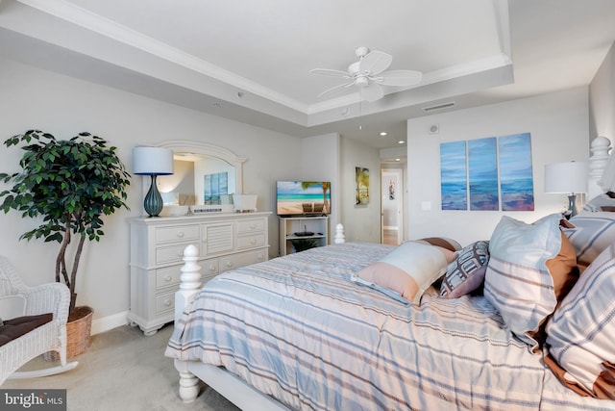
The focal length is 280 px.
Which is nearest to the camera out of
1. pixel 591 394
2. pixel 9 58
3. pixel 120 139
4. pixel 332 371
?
pixel 591 394

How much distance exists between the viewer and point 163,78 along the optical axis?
2738 mm

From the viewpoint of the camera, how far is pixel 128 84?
9.23 feet

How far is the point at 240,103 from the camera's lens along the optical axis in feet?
11.4

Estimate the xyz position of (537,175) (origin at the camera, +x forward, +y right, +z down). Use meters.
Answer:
(3.29, 2.71, -0.35)

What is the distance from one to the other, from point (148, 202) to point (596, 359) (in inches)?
130

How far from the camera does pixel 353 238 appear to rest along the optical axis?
555cm

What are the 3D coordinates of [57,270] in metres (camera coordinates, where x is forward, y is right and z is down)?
(2.33, -2.09, 0.54)

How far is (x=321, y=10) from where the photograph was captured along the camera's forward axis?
7.27ft

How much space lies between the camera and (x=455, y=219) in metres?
3.79

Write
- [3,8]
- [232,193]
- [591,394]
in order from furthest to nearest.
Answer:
[232,193], [3,8], [591,394]

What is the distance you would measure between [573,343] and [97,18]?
3.47 meters

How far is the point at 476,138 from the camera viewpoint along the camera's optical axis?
362 cm

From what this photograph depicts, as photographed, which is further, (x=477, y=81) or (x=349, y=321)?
(x=477, y=81)

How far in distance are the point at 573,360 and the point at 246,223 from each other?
10.6ft

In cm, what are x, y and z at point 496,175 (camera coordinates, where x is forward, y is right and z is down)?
(350, 237, -37)

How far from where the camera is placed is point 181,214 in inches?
127

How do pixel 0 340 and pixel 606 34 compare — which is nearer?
pixel 0 340

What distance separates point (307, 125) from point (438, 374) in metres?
4.05

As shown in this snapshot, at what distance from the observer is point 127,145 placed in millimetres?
3006

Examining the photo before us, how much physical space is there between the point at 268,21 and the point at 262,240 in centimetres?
253

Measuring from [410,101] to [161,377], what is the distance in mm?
3757

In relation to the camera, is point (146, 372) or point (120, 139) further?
point (120, 139)
